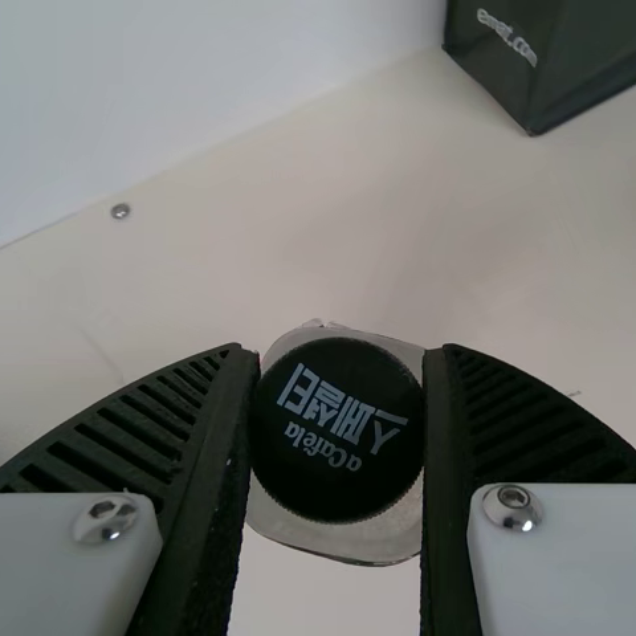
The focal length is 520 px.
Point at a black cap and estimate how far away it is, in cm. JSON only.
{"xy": [338, 411], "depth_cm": 10.8}
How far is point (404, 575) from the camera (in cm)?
29.9
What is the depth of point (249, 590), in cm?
29.9
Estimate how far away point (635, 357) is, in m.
0.35
